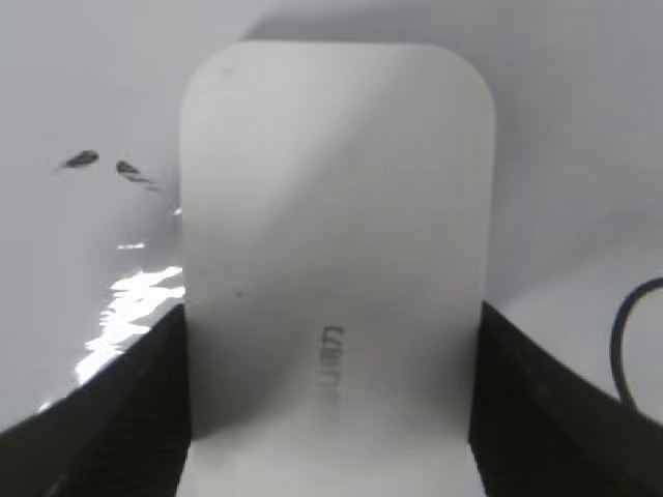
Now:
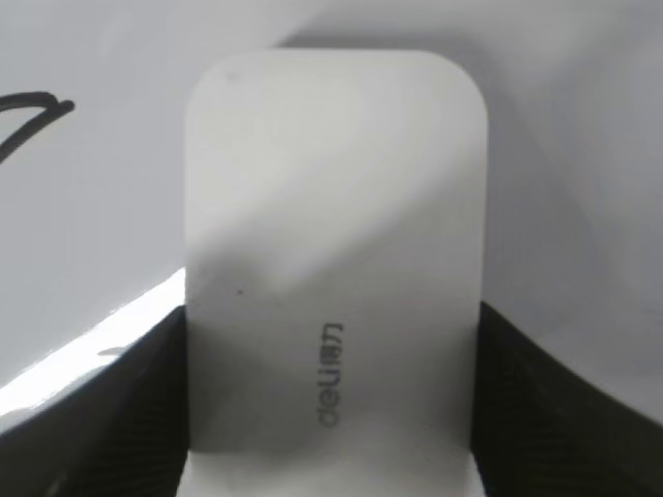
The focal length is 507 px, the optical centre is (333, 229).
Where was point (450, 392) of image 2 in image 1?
moved
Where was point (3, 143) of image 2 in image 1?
out of view
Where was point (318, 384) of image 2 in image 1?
moved
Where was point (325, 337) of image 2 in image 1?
moved
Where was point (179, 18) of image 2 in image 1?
out of view
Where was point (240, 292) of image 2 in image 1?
moved
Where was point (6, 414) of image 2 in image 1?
out of view
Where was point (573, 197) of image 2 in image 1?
out of view
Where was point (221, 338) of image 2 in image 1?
moved
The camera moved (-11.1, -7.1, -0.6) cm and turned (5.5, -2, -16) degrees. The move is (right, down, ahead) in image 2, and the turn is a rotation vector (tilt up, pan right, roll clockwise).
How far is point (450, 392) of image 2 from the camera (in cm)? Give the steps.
In image 1: it moved, so can't triangulate
Depth by eye ≈ 10.4 cm
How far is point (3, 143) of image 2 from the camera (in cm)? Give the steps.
In image 1: out of view, so can't triangulate
Depth by eye ≈ 15.4 cm
